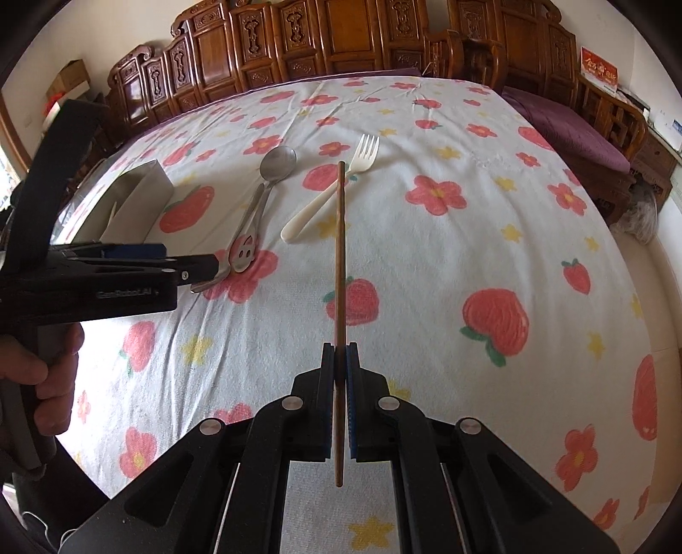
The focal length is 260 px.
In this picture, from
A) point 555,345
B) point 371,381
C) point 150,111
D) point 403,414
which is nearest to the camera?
point 403,414

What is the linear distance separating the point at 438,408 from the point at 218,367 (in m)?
0.139

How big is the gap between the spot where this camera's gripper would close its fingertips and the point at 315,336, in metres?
0.036

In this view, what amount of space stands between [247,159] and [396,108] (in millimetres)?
239

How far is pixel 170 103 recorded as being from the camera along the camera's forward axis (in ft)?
3.370

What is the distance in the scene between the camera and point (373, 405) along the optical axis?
3.16 inches

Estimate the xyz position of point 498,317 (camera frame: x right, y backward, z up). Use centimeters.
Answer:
(10.4, -14.8, -1.9)

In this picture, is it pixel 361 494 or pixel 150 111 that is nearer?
pixel 361 494

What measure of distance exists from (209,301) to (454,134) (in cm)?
33.7

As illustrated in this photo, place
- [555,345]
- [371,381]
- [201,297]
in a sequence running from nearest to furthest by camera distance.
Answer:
1. [371,381]
2. [555,345]
3. [201,297]

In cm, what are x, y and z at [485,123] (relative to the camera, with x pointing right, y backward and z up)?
(22.0, -29.3, 24.8)

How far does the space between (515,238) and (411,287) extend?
0.106m

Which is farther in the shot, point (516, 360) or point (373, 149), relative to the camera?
point (373, 149)

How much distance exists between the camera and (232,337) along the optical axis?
0.167 metres

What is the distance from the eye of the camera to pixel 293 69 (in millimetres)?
905

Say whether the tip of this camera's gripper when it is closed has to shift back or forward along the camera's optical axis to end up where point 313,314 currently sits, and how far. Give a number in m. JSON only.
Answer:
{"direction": "forward", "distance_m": 0.040}

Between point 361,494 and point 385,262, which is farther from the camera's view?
point 385,262

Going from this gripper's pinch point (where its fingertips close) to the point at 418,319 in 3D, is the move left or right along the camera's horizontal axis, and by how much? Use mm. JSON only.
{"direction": "right", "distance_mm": 48}

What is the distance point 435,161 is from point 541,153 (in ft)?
0.611

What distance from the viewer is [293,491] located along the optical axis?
11.2 centimetres

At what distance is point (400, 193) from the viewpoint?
21.9 centimetres

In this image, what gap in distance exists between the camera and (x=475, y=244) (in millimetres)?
180

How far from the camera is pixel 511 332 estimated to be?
0.464 feet

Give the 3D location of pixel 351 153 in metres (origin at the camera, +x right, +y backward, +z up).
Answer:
(0.013, -0.266, 0.149)

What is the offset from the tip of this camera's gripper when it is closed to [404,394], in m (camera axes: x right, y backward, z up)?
(0.035, -0.005, -0.023)

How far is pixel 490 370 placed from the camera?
13.2 centimetres

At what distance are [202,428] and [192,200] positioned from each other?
291mm
